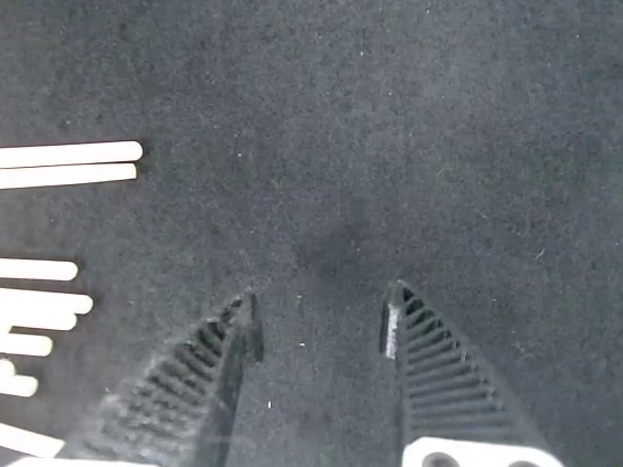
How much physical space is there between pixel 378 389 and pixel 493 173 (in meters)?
0.079

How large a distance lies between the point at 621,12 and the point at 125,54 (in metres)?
0.159

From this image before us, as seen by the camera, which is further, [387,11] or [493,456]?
[387,11]

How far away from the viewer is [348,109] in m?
0.162

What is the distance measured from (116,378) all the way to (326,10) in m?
0.135

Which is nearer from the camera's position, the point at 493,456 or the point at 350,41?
the point at 493,456

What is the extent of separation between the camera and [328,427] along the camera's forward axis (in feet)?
0.534

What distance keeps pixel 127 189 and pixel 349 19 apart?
0.089 meters

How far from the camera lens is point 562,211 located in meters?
0.166

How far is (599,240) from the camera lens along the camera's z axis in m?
0.166

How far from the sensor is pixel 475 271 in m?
0.165

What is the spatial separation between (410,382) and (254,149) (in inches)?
3.62

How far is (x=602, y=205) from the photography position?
166mm

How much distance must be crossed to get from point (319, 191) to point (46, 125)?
8.9 cm

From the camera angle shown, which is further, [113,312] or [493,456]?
[113,312]

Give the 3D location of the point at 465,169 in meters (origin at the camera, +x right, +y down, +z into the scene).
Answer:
(0.050, -0.021, 0.164)

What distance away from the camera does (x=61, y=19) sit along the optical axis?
15.8 centimetres

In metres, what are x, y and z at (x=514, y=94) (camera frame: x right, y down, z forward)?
(0.065, -0.045, 0.164)

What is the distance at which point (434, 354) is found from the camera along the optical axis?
105 millimetres

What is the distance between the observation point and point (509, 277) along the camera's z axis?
0.165 m

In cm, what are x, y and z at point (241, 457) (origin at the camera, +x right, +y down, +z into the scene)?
(-2.3, 7.2, 16.0)
